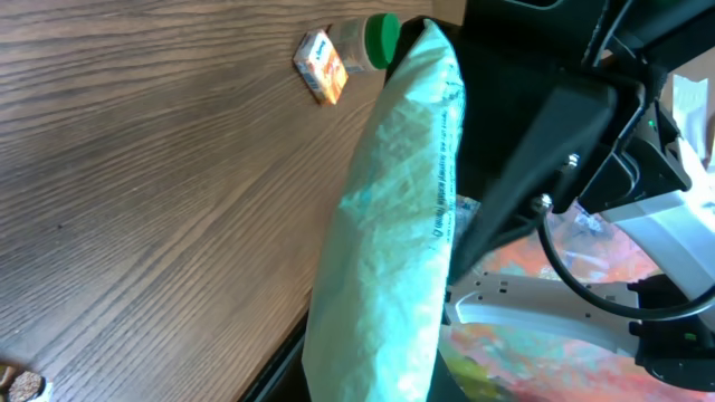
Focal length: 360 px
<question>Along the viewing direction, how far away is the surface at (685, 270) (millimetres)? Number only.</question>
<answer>277</answer>
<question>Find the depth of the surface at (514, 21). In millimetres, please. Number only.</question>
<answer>141</answer>
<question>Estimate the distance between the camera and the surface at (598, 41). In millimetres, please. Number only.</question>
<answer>138</answer>
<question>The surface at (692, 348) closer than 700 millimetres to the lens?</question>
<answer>yes</answer>
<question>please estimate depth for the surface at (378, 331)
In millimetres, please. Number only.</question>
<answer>66</answer>
